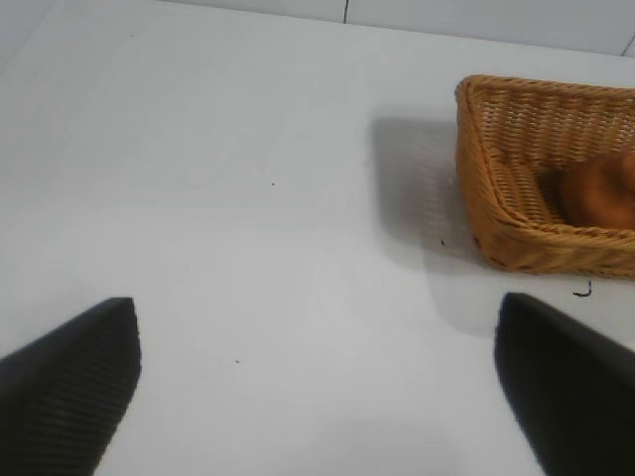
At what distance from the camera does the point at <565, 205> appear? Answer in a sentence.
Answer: The depth is 0.496m.
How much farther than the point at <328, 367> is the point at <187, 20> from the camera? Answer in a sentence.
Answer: Depth difference is 0.255m.
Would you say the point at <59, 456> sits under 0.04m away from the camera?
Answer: no
